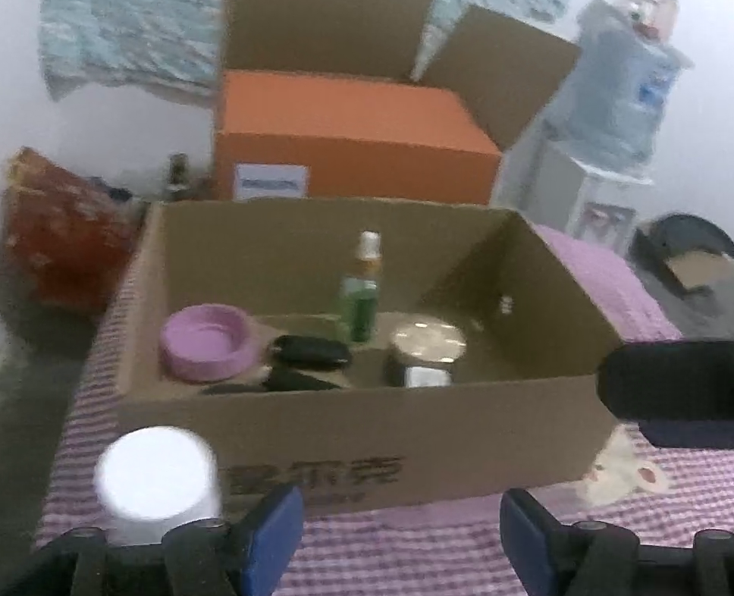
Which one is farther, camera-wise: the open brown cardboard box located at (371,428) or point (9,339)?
point (9,339)
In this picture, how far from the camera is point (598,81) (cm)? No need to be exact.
137
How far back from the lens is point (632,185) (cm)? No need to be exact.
144
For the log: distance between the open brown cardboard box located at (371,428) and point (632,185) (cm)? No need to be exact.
141
